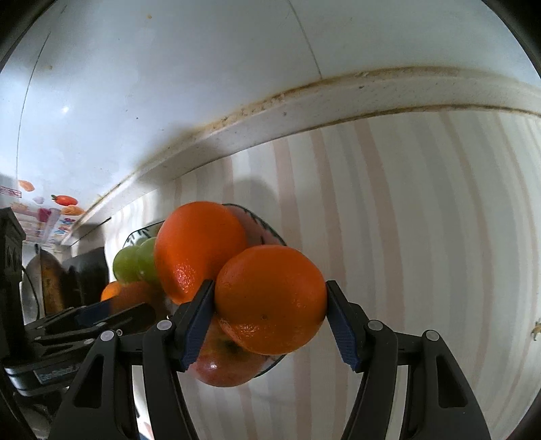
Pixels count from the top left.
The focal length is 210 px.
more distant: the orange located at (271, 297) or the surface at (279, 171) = the surface at (279, 171)
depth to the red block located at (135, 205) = not in view
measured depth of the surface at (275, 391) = 15.9 centimetres
